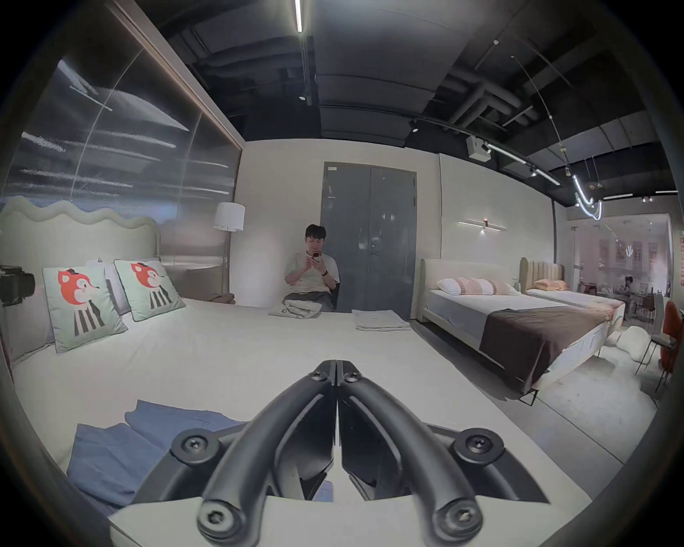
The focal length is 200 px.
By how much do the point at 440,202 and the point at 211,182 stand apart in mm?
3348

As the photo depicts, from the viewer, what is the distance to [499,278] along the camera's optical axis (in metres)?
2.761

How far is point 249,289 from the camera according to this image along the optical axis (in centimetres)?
282.1

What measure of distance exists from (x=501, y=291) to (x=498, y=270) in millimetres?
601

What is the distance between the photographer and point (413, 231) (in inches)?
114.21

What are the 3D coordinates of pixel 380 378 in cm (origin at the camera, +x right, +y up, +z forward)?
(11.9, -31.7, 56.3)

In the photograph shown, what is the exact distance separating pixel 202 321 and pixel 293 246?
2.036m

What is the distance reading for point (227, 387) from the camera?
1.425 feet

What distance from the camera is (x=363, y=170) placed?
2.796m

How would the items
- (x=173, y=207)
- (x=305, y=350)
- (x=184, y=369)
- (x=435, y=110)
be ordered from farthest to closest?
(x=435, y=110) → (x=173, y=207) → (x=305, y=350) → (x=184, y=369)

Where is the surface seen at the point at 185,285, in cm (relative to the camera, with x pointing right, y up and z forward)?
(-167.8, -11.1, 175.2)

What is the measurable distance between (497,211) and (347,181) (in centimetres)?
279.1

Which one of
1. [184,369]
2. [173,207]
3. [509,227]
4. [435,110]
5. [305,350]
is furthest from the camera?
[509,227]

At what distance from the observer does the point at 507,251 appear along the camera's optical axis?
9.729 ft

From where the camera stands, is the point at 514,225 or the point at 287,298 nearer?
the point at 287,298

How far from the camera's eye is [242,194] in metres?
2.724

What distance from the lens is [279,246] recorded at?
2.807m

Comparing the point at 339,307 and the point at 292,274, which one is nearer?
the point at 292,274

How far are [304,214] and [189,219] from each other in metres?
1.554

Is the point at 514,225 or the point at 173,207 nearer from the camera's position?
the point at 173,207

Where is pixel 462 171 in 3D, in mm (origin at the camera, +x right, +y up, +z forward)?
(2115, 1797, 2840)

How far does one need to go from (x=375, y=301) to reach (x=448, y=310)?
1117 mm

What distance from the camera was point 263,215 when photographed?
2.763m
